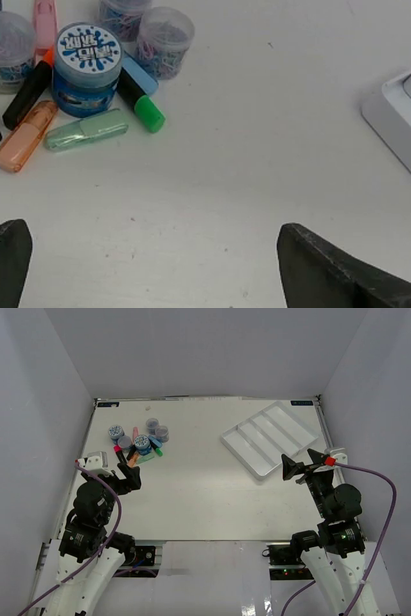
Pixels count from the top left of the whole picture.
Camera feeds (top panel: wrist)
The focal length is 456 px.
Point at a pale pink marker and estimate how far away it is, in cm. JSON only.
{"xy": [44, 20], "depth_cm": 49.1}
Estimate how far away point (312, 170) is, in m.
0.510
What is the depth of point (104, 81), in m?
0.418
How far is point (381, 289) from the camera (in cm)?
8.8
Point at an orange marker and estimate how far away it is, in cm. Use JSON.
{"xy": [25, 137], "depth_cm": 42.2}
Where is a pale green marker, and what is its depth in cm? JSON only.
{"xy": [86, 130], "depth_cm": 44.3}
